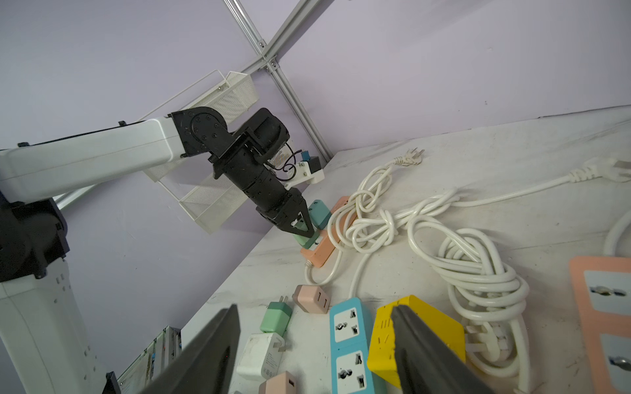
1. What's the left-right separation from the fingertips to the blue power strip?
Right by 47 mm.
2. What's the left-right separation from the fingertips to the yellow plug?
Right by 119 mm.
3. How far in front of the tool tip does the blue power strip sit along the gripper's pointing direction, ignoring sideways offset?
~128 mm.
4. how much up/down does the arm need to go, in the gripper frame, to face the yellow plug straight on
Down by 102 mm.
